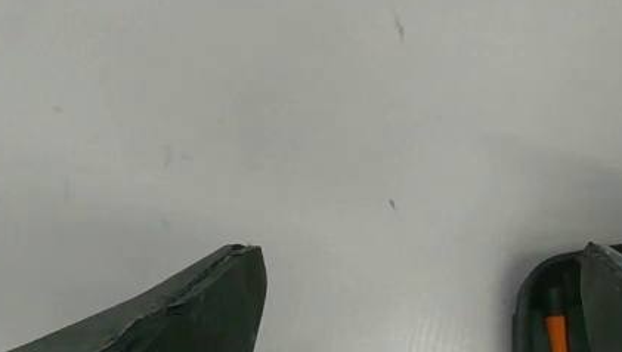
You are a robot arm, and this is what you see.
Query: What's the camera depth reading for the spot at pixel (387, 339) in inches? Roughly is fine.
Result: 15 in
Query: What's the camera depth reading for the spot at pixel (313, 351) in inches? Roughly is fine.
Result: 14 in
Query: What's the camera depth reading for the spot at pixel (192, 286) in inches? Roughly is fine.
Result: 5 in
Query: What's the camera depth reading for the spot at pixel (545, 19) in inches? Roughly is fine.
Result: 17 in
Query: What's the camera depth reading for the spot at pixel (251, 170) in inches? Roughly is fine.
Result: 16 in
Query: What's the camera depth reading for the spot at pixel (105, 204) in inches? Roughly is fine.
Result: 15 in
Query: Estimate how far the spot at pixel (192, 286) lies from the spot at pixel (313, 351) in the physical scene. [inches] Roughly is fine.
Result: 10 in
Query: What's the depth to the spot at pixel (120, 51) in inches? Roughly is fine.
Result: 16 in
